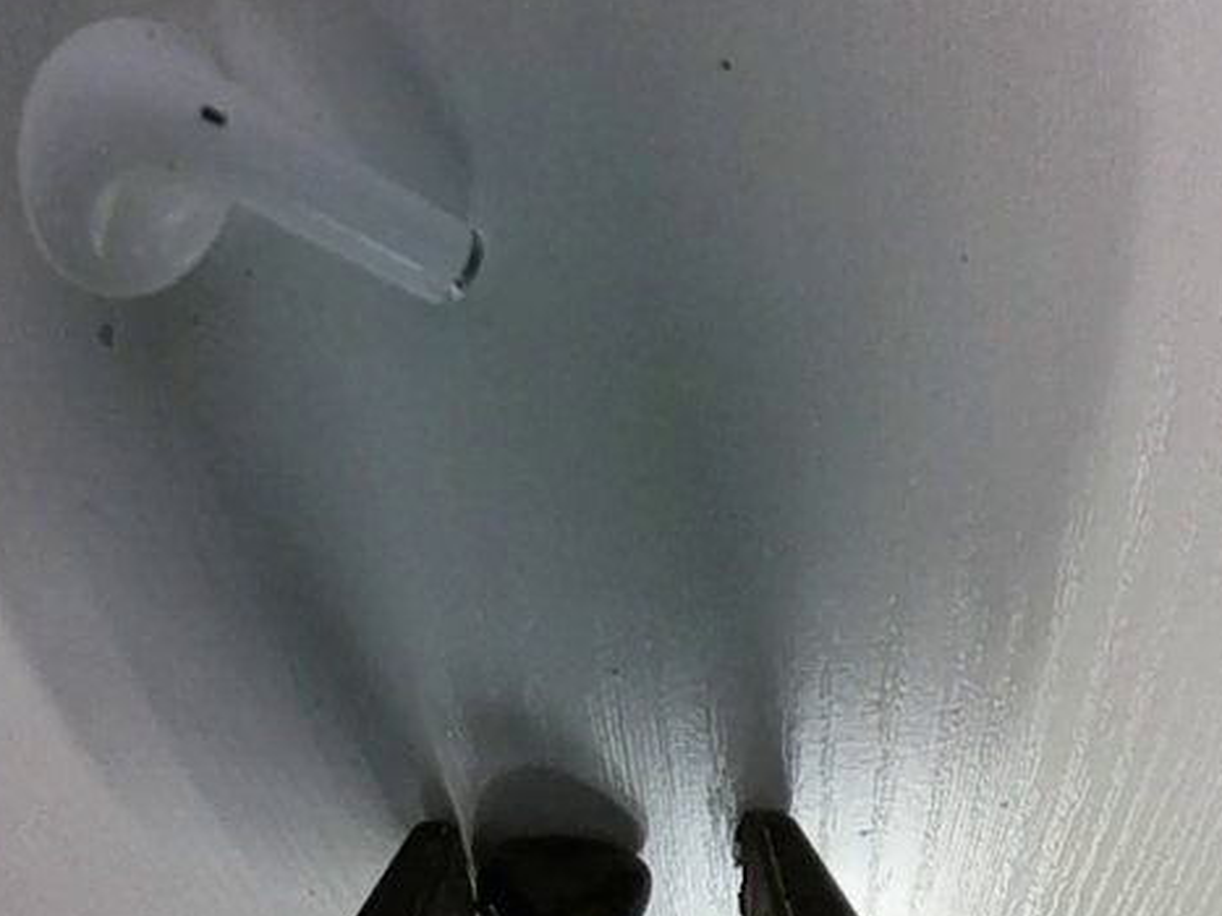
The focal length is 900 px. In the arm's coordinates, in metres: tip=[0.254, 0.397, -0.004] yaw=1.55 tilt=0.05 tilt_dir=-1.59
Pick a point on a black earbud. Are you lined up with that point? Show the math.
Black earbud: pixel (563, 896)
Going straight down, the gripper lands at: (609, 866)
Error right in the image ≈ -0.004 m
Error up in the image ≈ 0.000 m
Image right, in the arm's axes = (cos(yaw), sin(yaw)) = (cos(1.55), sin(1.55)) = (0.021, 1.000)
Image up, in the arm's axes = (-sin(yaw), cos(yaw)) = (-1.000, 0.021)
Move = error right * image right + error up * image up = -0.004 * (0.021, 1.000) + 0.000 * (-1.000, 0.021) = (0.000, -0.004) m
Goal = tip + move = (0.254, 0.397) + (0.000, -0.004) = (0.254, 0.393) m
Distance to move = sqrt(0.000^2 + (-0.004)^2) = 0.004 m
Lined up (within 0.02 m)? 0.004 < 0.02, so yes
